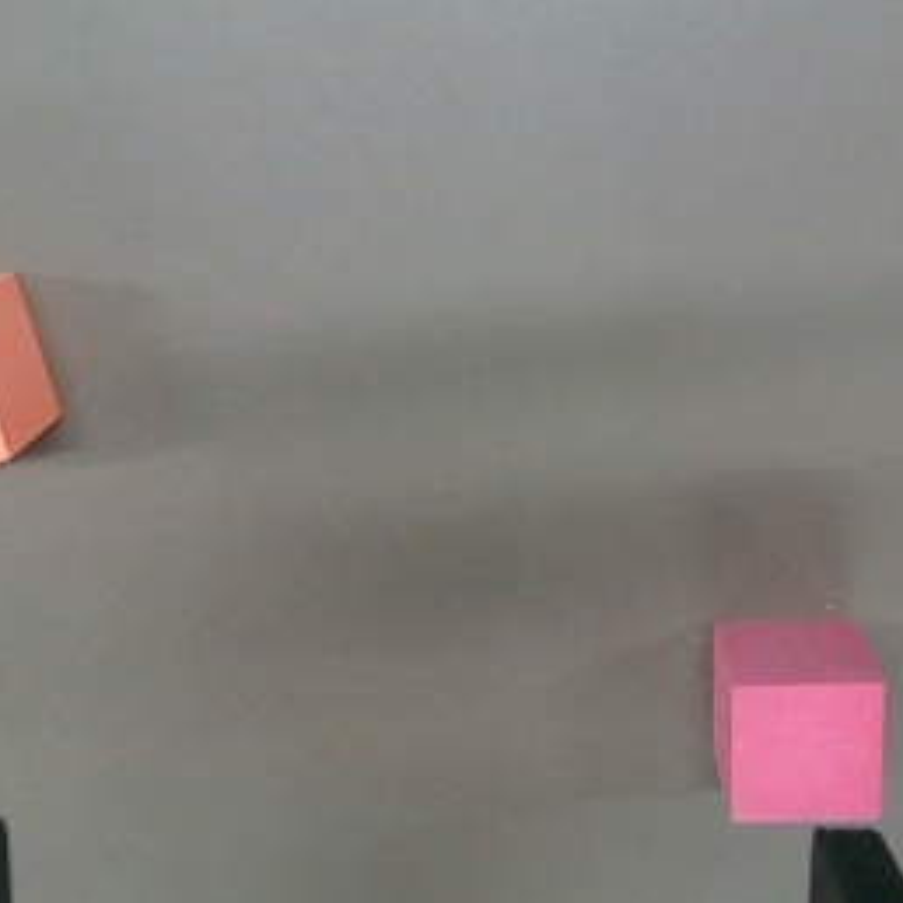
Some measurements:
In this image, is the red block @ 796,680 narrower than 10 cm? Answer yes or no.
yes
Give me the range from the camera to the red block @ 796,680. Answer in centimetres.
52.3 cm
